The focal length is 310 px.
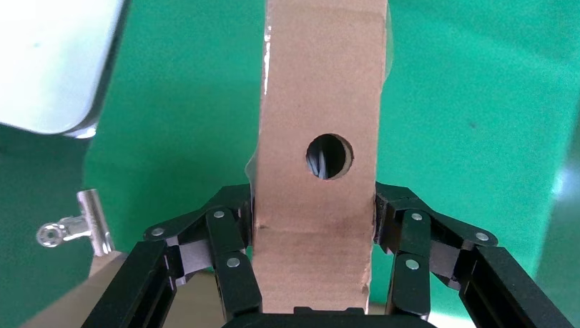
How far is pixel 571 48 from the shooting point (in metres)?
0.404

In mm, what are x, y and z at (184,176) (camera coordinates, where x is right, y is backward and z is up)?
(-125, -372, -15)

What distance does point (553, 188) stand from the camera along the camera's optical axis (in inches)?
15.90

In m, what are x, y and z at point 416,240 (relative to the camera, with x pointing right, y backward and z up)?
(0.042, -0.102, -0.025)

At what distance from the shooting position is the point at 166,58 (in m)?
0.370

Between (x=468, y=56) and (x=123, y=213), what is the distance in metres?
0.470

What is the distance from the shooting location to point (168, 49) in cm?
37.0

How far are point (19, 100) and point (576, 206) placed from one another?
0.733m

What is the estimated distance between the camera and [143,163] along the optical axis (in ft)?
1.213

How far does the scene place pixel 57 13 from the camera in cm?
37.5

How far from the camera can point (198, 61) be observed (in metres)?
0.372

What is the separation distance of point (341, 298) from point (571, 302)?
49.9 cm

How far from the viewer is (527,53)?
399 mm

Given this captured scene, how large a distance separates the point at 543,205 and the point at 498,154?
0.094 m

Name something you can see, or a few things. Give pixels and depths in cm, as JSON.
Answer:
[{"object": "box", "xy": [319, 98], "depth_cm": 12.9}]
